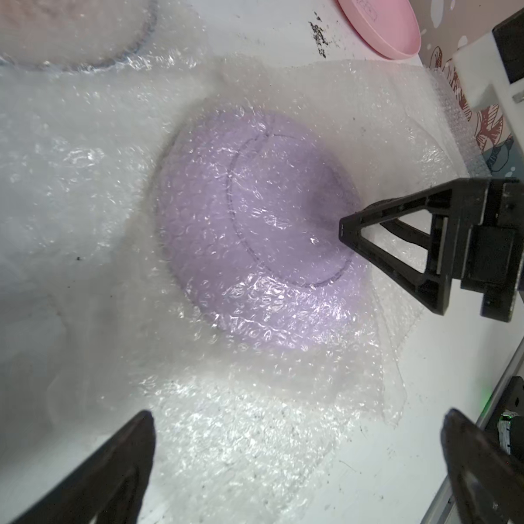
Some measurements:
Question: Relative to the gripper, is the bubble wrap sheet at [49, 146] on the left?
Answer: Yes.

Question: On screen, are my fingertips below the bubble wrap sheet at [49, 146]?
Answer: Yes.

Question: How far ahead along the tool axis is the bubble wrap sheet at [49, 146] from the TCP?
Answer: 12.2cm forward.

